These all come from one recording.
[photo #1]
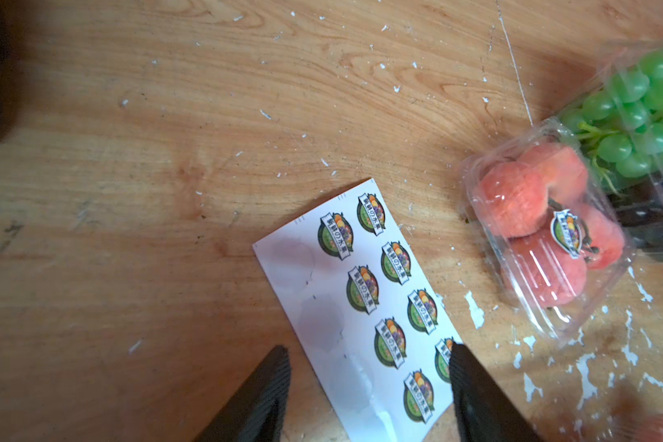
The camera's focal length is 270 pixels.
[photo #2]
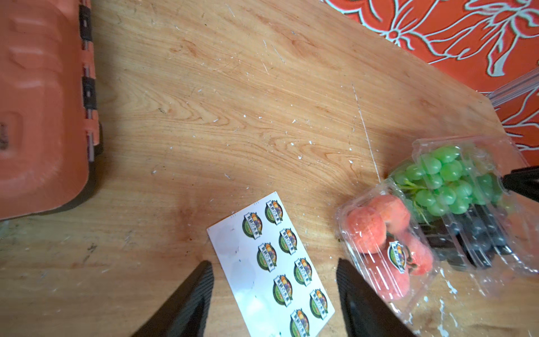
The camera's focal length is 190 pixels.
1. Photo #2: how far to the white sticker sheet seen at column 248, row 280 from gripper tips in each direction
left by 2.1 centimeters / down by 6.6 centimeters / forward by 3.7 centimeters
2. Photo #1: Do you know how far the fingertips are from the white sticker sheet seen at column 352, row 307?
4.4 centimeters
